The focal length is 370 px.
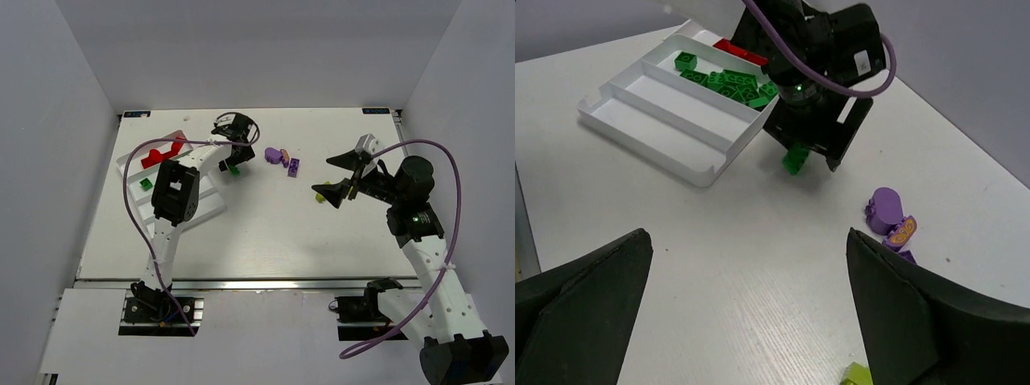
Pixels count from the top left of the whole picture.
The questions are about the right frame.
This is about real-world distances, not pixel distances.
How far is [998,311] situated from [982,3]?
0.638 m

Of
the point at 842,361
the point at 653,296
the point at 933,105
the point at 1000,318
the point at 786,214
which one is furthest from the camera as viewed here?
the point at 933,105

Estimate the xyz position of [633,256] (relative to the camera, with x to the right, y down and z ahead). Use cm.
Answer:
(-5.0, 2.3, 13.0)

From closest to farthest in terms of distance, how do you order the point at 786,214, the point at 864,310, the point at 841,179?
the point at 864,310 < the point at 786,214 < the point at 841,179

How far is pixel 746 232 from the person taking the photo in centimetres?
50.5

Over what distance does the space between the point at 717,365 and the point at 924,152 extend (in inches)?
18.51

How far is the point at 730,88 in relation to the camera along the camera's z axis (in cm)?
64.7

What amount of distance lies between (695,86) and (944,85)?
44.6cm

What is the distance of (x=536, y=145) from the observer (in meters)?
0.570

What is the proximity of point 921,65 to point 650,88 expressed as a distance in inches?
19.98

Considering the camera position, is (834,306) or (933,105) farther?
(933,105)

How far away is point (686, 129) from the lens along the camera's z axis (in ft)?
1.971

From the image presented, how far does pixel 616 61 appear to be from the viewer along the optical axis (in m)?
0.714

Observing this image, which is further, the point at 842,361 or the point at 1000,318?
the point at 842,361

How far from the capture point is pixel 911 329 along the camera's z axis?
0.087 metres

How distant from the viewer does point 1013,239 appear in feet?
1.748

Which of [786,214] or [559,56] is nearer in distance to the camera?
[786,214]

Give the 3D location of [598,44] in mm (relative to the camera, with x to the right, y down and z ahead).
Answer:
(-377, -322, 779)

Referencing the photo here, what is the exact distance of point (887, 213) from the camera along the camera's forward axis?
50.5 centimetres

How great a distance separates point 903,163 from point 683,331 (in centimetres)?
42.5

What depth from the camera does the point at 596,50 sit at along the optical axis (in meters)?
0.730

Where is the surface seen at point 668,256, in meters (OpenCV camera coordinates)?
(-0.136, 0.084, 0.474)

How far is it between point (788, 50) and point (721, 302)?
29.6 centimetres
